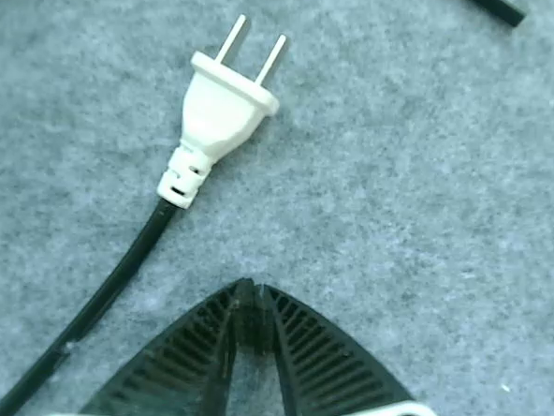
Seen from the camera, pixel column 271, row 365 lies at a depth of 119 mm.
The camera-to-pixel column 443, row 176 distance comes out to 122 mm.
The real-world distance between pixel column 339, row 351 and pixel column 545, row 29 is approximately 112 mm.
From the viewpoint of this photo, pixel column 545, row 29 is 124 mm away.
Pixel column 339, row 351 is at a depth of 92 mm.
